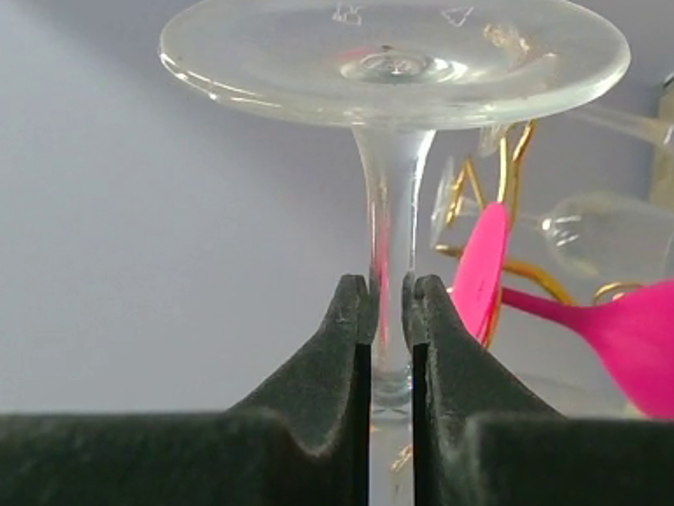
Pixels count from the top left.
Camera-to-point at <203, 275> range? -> around 880 mm
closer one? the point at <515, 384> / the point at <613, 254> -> the point at <515, 384>
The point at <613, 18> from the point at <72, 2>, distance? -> around 707 mm
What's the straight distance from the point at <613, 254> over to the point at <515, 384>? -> around 437 mm
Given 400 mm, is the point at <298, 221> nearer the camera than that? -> no
